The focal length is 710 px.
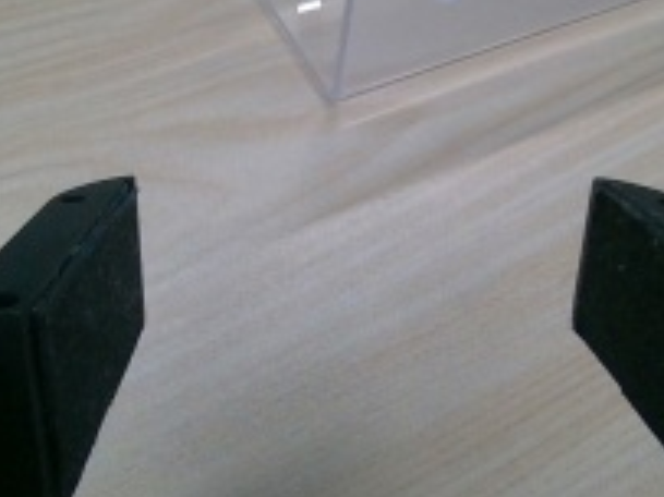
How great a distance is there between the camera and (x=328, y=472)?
0.145m

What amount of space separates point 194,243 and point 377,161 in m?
0.052

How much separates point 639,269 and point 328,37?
0.132 meters

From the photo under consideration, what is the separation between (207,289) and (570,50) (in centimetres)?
13.0

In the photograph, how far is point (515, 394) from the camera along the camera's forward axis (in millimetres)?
157

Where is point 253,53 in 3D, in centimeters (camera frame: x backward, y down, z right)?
(-19.8, -5.5, -2.2)

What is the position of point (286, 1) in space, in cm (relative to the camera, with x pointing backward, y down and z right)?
(-20.7, -7.3, -1.4)

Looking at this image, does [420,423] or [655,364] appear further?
[420,423]

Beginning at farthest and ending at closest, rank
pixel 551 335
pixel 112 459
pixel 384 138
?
1. pixel 384 138
2. pixel 551 335
3. pixel 112 459

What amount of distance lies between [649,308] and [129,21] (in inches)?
6.41

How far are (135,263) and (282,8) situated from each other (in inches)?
5.11

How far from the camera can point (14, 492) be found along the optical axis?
0.074m

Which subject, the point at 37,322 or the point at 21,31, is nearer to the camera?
the point at 37,322

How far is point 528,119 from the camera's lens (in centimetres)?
19.6

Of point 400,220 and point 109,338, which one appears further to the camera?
point 400,220

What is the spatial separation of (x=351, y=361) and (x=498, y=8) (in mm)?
102

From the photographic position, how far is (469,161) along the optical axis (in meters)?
0.187

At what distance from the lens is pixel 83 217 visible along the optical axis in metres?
0.088

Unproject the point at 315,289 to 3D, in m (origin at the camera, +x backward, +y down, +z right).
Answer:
(-0.164, 0.009, -0.004)

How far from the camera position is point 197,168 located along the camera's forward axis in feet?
0.581

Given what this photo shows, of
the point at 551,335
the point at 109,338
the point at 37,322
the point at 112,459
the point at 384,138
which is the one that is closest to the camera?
the point at 37,322

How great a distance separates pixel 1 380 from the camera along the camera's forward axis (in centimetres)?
7.0

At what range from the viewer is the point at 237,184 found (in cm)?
17.6
